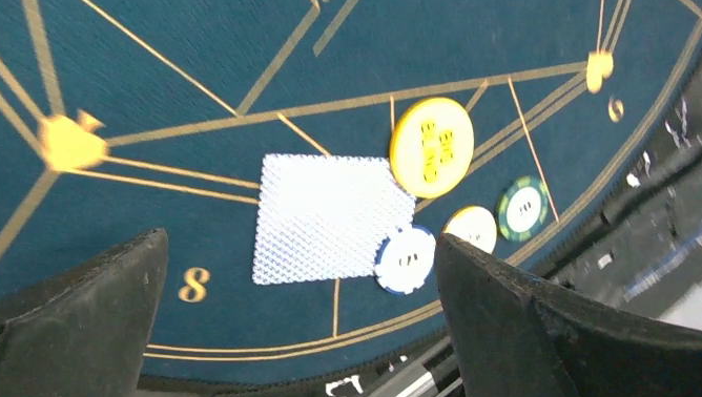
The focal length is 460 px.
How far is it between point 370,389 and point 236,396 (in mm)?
86

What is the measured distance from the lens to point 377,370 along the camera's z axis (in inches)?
10.89

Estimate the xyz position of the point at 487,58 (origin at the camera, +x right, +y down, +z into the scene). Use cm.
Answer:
(7.1, -7.4, 24.5)

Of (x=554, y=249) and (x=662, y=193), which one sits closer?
(x=554, y=249)

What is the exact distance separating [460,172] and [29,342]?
218 millimetres

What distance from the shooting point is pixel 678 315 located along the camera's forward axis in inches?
17.12

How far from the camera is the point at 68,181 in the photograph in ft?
0.539

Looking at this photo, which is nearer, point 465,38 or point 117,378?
point 117,378

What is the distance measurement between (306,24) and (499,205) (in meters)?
0.158

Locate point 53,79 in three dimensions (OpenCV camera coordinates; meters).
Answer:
(-0.108, -0.043, 0.152)

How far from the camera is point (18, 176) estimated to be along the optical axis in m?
0.156

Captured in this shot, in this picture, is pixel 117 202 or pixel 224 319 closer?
pixel 117 202

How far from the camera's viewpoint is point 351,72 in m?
0.209

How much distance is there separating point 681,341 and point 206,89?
167 millimetres

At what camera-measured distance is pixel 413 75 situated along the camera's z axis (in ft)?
0.741

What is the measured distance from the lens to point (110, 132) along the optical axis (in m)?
0.167

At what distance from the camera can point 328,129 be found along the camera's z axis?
212 millimetres

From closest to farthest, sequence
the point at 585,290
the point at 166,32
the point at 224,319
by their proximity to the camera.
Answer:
the point at 166,32 → the point at 224,319 → the point at 585,290

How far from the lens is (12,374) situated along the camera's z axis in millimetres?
67

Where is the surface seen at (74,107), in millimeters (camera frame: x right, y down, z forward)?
(-103, -34, 158)

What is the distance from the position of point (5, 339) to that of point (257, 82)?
144mm

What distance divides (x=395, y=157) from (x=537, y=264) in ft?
0.493

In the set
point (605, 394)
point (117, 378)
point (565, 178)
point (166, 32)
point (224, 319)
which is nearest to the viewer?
point (605, 394)
